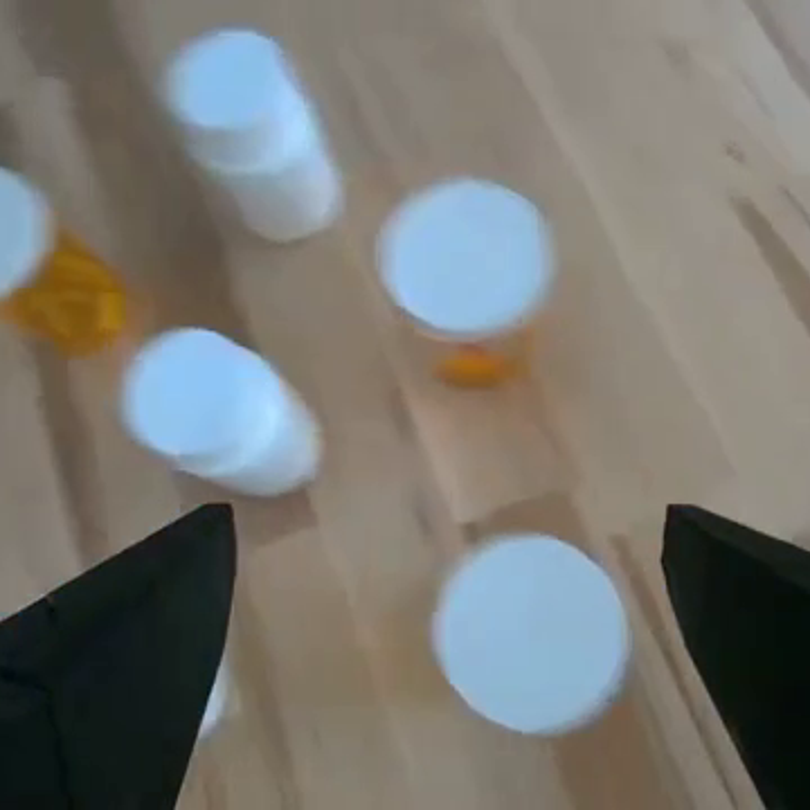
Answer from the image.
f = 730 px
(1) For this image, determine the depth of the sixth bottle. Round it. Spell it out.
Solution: seventeen centimetres
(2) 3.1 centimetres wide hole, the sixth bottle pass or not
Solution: no
